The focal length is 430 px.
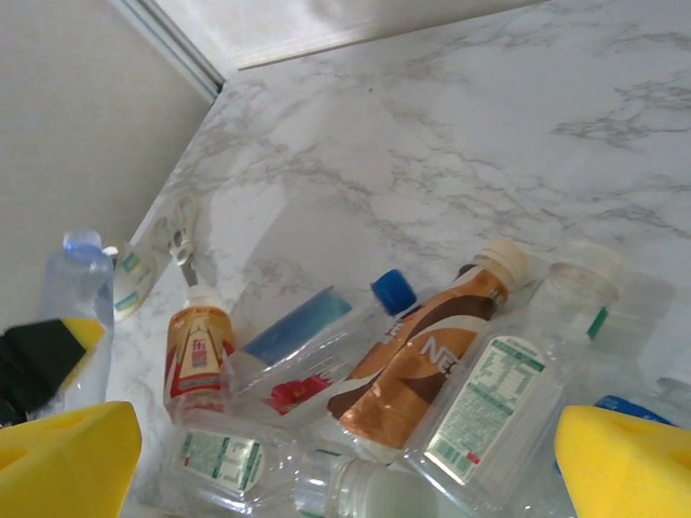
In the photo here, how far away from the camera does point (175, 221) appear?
57.5cm

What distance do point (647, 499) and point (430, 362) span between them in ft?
0.604

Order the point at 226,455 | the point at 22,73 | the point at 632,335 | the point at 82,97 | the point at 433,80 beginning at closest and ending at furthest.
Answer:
the point at 632,335 < the point at 226,455 < the point at 433,80 < the point at 22,73 < the point at 82,97

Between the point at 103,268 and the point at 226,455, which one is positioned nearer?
the point at 226,455

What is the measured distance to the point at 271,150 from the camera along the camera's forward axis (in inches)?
21.62

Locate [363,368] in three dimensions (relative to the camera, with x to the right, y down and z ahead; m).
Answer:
(0.011, 0.066, 0.264)

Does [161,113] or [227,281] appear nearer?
[227,281]

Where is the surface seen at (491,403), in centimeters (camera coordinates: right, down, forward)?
(7.5, 7.2, 21.6)

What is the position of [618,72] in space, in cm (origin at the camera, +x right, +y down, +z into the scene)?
(22.0, -15.3, 34.0)

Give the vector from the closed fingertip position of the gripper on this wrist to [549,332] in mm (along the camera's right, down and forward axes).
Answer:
(108, 2, 133)

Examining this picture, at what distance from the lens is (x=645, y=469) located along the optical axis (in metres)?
0.068

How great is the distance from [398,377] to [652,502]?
0.609 ft

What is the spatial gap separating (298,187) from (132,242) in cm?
30.0

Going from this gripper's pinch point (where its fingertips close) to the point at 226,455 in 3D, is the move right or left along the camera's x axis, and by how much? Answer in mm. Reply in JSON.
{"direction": "left", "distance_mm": 80}

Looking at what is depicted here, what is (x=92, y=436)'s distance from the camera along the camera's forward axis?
0.255 feet

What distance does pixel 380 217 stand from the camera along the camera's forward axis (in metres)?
0.397

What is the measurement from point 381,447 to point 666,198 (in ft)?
0.799

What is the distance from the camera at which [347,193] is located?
43.6 centimetres

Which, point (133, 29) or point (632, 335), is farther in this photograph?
point (133, 29)

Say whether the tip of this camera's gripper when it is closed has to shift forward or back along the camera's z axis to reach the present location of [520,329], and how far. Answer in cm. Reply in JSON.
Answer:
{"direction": "forward", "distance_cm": 13.6}

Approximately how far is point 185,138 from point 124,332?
0.392m

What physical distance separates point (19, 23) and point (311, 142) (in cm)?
43.1

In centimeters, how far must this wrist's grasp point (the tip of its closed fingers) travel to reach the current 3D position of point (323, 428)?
22.2

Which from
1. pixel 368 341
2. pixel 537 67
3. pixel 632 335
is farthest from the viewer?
pixel 537 67

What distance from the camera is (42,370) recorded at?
31.8cm

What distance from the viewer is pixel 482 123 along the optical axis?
1.273ft

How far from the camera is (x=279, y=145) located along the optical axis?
546mm
